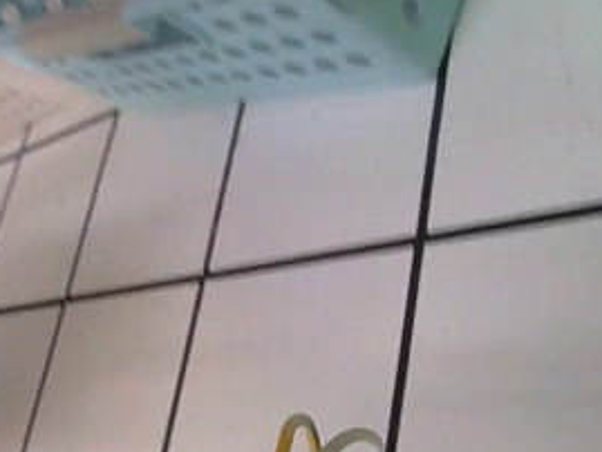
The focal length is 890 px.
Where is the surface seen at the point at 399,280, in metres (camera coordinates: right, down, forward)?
(0.028, 0.016, 0.259)

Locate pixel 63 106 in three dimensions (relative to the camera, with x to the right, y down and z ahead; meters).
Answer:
(-0.130, -0.065, 0.479)

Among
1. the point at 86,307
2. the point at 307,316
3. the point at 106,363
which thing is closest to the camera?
the point at 307,316

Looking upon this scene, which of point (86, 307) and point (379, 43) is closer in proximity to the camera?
point (379, 43)

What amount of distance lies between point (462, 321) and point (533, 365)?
0.026 metres

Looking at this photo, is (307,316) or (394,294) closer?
(394,294)

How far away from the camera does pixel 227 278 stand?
1.044 feet

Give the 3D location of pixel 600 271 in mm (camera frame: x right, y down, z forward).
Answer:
(72, 11, 215)

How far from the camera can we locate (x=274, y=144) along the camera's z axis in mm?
330

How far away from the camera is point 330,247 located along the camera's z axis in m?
0.286

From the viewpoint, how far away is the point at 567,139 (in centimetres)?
23.8

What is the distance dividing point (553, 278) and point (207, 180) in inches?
6.58

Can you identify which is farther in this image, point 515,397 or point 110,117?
point 110,117

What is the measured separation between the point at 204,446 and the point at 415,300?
9.1 cm

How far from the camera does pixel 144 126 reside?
408 millimetres

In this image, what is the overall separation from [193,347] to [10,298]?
0.538 ft

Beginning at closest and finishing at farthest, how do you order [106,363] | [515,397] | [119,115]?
[515,397] → [106,363] → [119,115]

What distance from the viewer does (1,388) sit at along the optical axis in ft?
1.341

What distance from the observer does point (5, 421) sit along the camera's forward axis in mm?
393

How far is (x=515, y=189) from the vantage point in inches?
9.56

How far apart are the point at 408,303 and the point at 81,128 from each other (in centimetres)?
26.0

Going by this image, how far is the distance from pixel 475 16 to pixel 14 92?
262mm

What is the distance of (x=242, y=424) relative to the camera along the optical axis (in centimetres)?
28.2
